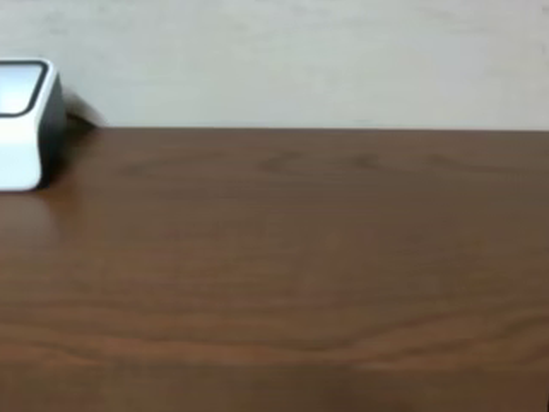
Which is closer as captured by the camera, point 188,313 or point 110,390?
point 110,390

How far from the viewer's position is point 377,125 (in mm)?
602

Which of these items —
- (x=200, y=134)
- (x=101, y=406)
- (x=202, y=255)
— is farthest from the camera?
(x=200, y=134)

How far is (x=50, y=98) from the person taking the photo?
0.50m

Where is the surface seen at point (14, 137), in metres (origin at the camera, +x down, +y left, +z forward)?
(-0.057, 0.217, 0.458)

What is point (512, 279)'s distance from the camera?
387 mm

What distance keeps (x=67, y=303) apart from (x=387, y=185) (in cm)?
28.7

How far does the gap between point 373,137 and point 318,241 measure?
0.20m

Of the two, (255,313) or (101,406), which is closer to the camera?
(101,406)

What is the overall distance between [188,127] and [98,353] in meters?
0.33

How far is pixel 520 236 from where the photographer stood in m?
0.43

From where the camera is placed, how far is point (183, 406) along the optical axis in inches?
11.49

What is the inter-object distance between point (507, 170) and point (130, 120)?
38.9cm

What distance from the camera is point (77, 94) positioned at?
58.9 centimetres

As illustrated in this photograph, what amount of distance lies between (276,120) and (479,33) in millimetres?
222

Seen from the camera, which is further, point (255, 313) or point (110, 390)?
point (255, 313)

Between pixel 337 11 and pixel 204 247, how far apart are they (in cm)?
28.0

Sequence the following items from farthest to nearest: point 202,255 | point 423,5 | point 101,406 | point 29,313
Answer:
point 423,5 → point 202,255 → point 29,313 → point 101,406

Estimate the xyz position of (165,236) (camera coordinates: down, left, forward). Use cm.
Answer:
(2.4, 8.5, 42.7)

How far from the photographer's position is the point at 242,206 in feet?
1.54

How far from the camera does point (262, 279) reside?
38.4cm

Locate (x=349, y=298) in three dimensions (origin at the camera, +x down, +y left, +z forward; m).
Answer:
(0.061, -0.049, 0.367)

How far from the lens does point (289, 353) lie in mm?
325
